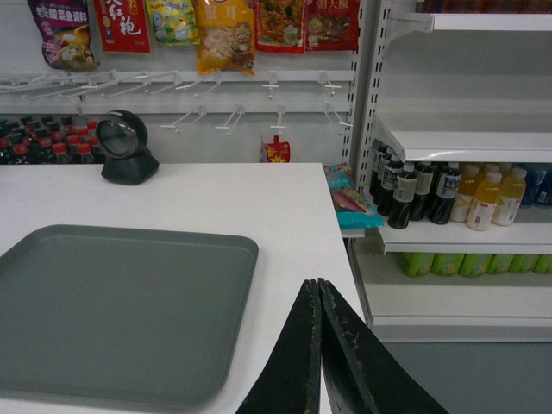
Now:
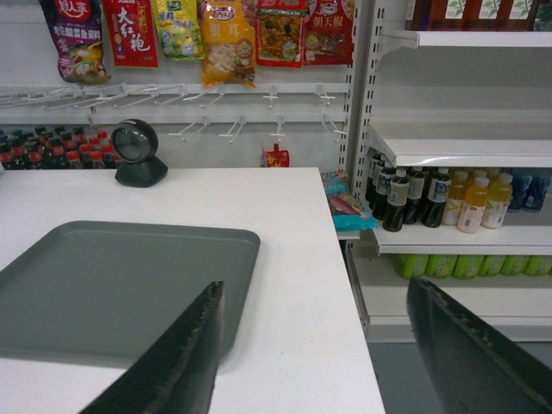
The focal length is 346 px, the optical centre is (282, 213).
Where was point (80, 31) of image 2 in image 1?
[65, 13]
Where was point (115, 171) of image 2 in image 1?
[101, 166]
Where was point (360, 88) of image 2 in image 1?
[365, 76]
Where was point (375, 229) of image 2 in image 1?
[381, 227]
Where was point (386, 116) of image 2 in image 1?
[393, 107]
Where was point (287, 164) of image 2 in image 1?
[288, 157]
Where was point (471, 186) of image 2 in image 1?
[482, 182]
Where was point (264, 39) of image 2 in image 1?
[263, 22]
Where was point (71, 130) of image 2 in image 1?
[58, 120]
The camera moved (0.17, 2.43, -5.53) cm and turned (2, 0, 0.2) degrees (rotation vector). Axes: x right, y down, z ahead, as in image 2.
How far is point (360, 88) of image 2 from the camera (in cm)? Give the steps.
In image 1: (365, 76)
Lens distortion: small
With the camera's turn undone = (365, 76) rotated by (-2, 0, -0.2) degrees = (363, 90)
Shift in x = 363 - 360 = 3 px, too small to triangulate
Depth by eye ~ 115.1 cm
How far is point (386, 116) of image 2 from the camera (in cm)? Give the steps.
In image 1: (393, 107)
Lens distortion: small
With the camera's turn undone = (393, 107) rotated by (-2, 0, -0.2) degrees = (392, 120)
Shift in x = 392 - 386 = 6 px, too small to triangulate
Depth by eye ~ 117.9 cm
